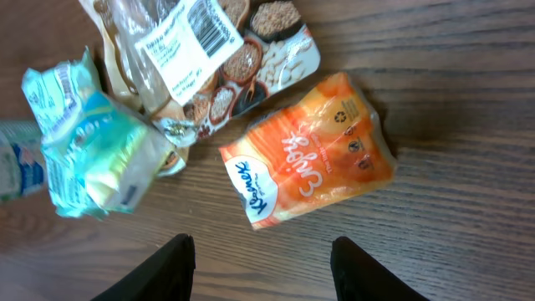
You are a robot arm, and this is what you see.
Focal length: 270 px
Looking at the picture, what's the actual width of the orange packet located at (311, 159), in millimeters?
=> 47mm.
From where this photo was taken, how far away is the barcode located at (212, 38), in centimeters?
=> 11.6cm.
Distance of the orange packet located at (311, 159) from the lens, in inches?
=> 4.7in.
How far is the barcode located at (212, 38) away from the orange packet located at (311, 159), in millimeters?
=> 67mm.
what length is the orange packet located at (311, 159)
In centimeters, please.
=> 7.3cm.
